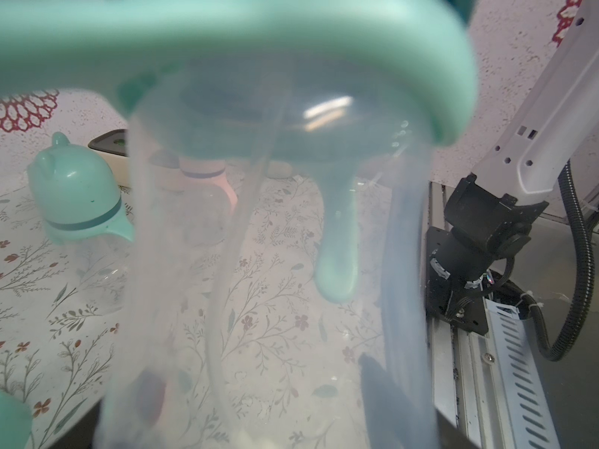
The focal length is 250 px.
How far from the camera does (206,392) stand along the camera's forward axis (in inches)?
10.25

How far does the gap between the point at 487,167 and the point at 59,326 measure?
0.522 m

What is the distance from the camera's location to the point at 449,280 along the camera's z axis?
0.404 metres

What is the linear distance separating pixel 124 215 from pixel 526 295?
0.522 m

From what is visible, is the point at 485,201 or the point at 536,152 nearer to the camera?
the point at 536,152

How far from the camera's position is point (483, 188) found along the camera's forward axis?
1.051 feet

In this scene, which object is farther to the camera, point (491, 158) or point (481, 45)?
point (481, 45)

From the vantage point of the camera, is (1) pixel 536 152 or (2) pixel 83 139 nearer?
(1) pixel 536 152

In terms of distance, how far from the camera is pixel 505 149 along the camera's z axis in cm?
29.7

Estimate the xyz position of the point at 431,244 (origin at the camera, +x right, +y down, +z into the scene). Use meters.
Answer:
(0.225, 0.032, 0.470)

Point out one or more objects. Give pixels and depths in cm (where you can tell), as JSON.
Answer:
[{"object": "capped mint bottle", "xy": [80, 197], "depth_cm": 18.9}, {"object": "pink-ringed bottle", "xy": [207, 174]}]

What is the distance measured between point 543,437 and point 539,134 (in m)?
0.278

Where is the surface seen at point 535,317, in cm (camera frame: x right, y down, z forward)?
(30.6, 11.3, 37.3)

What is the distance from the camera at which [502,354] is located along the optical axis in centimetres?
34.3

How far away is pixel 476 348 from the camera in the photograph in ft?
1.121

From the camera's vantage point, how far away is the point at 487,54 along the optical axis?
0.530m

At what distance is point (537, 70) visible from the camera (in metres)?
0.537

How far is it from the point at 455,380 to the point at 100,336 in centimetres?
40.5
